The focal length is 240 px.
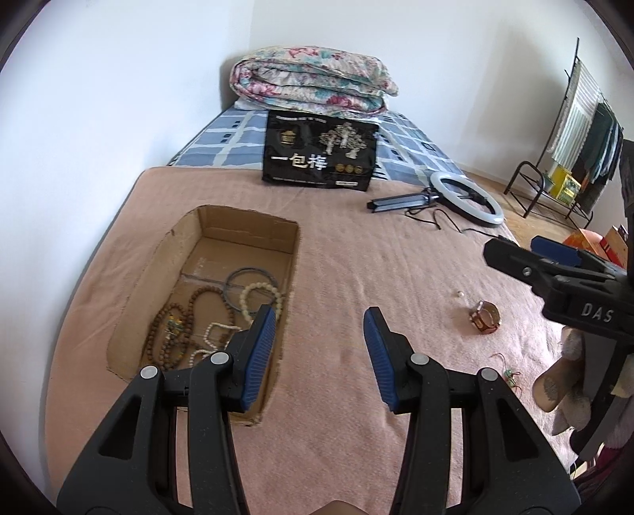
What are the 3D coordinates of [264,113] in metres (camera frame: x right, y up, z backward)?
(-0.232, 0.592, -0.923)

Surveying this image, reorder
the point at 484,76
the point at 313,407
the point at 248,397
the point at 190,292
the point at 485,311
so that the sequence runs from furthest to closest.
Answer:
the point at 484,76 > the point at 485,311 > the point at 190,292 > the point at 313,407 > the point at 248,397

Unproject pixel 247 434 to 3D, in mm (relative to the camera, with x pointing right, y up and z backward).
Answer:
(-73, -191, -191)

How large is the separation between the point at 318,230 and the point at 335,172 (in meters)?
0.151

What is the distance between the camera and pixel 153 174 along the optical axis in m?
0.446

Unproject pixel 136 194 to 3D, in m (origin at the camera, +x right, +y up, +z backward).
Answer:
(-0.384, 0.118, -0.403)

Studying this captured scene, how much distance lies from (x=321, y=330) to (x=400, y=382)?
9.14 inches

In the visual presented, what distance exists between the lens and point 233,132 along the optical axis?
740 millimetres

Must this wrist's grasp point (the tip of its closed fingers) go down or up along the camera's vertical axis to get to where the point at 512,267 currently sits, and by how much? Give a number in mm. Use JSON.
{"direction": "up", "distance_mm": 25}

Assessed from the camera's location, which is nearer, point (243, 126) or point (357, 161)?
point (357, 161)

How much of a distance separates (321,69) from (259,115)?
0.333 meters

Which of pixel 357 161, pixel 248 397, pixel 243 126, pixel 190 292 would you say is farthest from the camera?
pixel 243 126

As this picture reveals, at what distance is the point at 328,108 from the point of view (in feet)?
3.214

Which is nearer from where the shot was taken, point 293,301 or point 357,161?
point 293,301

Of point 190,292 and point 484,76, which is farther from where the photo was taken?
point 484,76

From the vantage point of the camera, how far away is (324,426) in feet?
0.689

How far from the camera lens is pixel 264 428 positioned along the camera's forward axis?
19.9 cm

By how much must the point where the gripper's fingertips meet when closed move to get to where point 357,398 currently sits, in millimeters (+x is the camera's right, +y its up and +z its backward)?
(45, -133, -105)

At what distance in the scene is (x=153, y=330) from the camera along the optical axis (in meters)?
0.235

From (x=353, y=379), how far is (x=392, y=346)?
0.202 m

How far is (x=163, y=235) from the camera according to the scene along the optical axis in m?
0.355

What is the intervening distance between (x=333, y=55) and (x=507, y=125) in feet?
5.306

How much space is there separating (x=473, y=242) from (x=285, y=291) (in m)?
0.432

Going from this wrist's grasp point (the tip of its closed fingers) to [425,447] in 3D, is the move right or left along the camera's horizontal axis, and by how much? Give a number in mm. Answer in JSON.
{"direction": "right", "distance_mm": 27}

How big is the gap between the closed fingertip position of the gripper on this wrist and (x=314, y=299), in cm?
19.5

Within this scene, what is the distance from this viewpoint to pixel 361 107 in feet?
3.201

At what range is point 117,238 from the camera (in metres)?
0.328
